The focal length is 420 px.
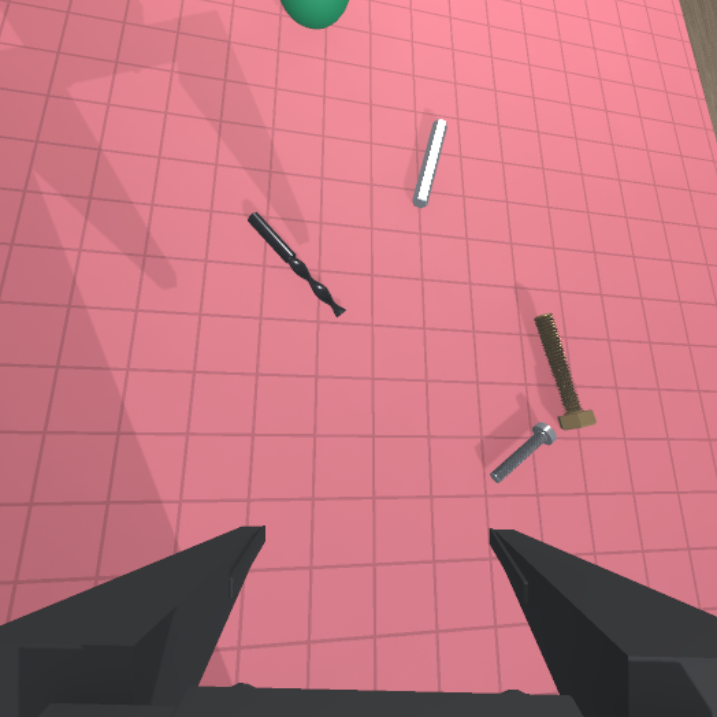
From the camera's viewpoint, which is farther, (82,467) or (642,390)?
(642,390)

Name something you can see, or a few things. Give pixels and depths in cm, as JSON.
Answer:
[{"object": "bolt", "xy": [561, 375], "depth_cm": 21.4}]

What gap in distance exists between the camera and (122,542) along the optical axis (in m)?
0.170

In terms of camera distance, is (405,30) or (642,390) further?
(405,30)

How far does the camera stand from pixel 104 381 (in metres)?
0.183

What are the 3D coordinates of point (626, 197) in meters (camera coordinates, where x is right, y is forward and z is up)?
(0.172, 0.266, 0.103)

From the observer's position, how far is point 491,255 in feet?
0.775

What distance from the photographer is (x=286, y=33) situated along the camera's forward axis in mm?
246

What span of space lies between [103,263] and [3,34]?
0.137 metres

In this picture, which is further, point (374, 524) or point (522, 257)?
point (522, 257)

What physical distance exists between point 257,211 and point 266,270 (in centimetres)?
3.3

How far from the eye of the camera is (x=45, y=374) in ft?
0.589

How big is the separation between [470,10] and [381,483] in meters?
0.314

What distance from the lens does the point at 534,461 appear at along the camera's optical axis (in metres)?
0.211

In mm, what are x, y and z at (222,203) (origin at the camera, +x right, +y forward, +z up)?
(-69, 213, 79)

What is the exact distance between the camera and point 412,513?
0.637 ft

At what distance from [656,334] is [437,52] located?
22.2 cm

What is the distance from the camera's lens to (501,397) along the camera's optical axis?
8.51 inches
